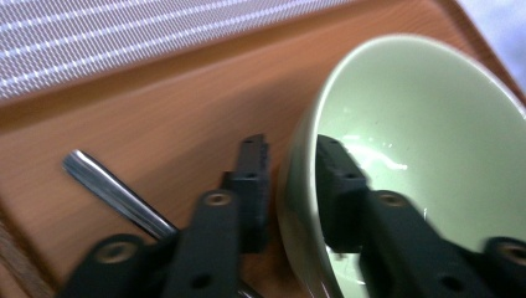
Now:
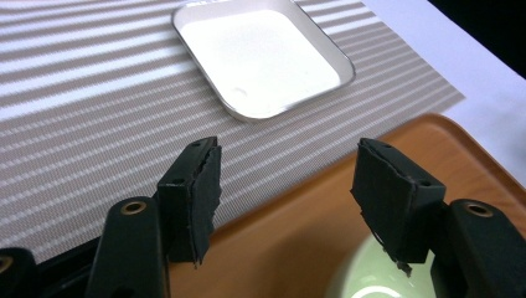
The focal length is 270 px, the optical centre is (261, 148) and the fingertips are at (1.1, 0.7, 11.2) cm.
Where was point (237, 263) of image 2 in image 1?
[175, 112]
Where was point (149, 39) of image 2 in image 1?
out of view
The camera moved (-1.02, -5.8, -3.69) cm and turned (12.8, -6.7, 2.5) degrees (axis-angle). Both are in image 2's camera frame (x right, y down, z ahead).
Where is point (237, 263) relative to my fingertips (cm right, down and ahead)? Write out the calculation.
In image 1: (175, 112)
Lens distortion: small
Corrected for the turn = (175, 112) rotated by (-12.8, 6.7, -2.5) degrees = (209, 176)
Parallax in y = 176 - 263 = -87 px
Pixels from centre = 176 - 148 = 28 px
Depth = (focal length · move down - pixels from centre · move ahead) / parallax = (270 · (-5.8) - 28 · (-3.69)) / (-87) = (-1566 - (-103.32)) / (-87) = -1462.68 / (-87) = 16.8 cm
Right of the camera = (x - centre x) · depth / focal length = (237 - 261) · 16.8 / 270 = -1.5 cm
Down from the camera = (y - centre y) · depth / focal length = (263 - 148) · 16.8 / 270 = 7.2 cm
From the fingertips = (right, down, depth) - fingertips = (-1.5, 7.2, 16.8) - (1.1, 0.7, 11.2) = (-2.6, 6.5, 5.6) cm
Is that point where the fingertips would close? no
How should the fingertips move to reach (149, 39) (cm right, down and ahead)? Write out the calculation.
In image 1: out of view, so can't triangulate
Depth by eye ≈ 25.5 cm
Right of the camera ≈ -10.7 cm
Down from the camera ≈ -10.5 cm
From the fingertips = (right, down, depth) - fingertips = (-10.7, -10.5, 25.5) - (1.1, 0.7, 11.2) = (-11.8, -11.2, 14.3) cm
Is that point where the fingertips would close? no
